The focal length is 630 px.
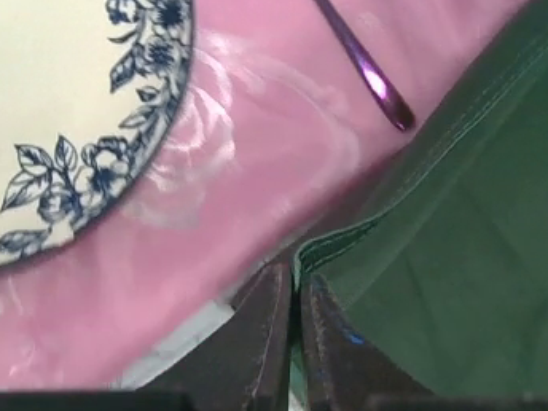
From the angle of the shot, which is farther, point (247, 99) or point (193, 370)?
point (247, 99)

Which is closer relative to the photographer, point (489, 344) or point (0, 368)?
point (0, 368)

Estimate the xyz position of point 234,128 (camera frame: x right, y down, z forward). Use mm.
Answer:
(-18, -36, 290)

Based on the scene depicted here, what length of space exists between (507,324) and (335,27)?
166 mm

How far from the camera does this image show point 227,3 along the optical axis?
29.7cm

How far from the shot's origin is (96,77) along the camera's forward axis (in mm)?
284

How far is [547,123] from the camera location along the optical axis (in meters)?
0.302

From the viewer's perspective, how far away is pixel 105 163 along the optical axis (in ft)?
0.902

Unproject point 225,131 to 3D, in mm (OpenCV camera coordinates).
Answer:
(-22, -34, 289)

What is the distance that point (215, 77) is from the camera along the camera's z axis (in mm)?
292

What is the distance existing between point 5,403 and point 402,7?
0.297m

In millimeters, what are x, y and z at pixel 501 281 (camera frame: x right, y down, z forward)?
(111, 37, 300)

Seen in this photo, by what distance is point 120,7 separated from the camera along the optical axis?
28.7cm

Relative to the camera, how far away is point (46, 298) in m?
0.275

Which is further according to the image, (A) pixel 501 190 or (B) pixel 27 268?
(A) pixel 501 190

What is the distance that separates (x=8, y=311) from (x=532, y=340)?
0.243 metres

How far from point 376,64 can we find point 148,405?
28.4 centimetres

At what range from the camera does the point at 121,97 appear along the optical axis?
0.282 meters

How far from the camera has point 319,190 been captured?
0.286 m

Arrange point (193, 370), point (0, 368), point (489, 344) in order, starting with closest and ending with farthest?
point (193, 370), point (0, 368), point (489, 344)

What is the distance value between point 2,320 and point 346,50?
198mm

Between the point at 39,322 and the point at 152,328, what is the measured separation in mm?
48

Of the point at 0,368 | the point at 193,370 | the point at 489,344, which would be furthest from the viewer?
the point at 489,344
